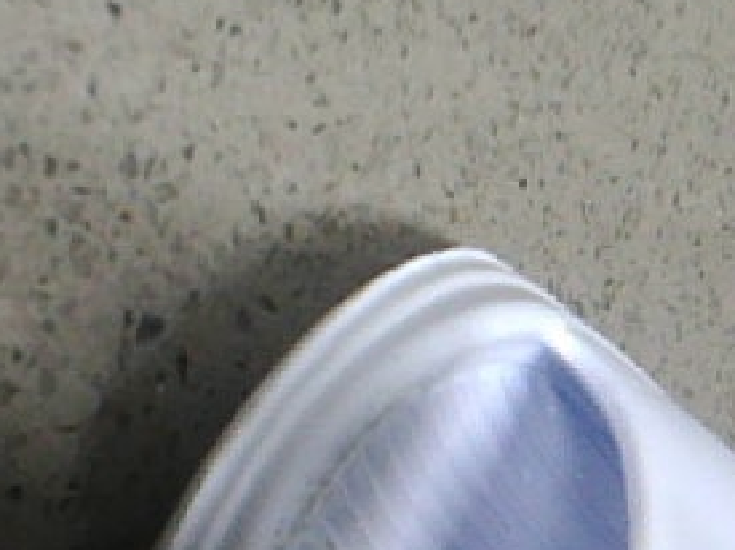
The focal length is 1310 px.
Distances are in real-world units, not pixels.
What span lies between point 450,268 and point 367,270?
0.078 ft

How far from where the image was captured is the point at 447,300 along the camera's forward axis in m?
0.15

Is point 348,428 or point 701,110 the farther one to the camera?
point 701,110

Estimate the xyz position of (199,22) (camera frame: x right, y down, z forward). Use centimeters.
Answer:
(-2.0, -3.0, 15.5)

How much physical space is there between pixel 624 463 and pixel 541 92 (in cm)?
6.9

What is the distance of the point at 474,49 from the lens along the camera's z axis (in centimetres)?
19.4

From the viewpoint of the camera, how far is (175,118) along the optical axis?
0.502 ft

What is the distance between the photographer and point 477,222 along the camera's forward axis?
0.643 feet

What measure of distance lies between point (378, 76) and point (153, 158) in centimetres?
4.1

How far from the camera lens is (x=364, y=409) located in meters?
0.14

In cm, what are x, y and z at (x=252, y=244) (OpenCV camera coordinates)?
(-1.4, -0.4, 16.2)

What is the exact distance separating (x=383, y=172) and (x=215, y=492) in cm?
6.7

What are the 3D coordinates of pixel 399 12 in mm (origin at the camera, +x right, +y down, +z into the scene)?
(4, -37, 182)

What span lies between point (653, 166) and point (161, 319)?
0.369ft

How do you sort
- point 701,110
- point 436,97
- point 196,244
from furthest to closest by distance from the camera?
1. point 701,110
2. point 436,97
3. point 196,244

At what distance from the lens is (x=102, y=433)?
0.482 ft

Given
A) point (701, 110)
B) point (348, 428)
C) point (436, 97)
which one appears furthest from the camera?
point (701, 110)

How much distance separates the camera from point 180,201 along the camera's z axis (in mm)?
154

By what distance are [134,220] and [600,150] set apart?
9.7 centimetres

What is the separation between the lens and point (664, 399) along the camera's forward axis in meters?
0.18

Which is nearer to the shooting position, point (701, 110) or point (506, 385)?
point (506, 385)

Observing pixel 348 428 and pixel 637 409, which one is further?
pixel 637 409

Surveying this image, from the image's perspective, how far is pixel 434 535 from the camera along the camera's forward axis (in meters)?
0.16
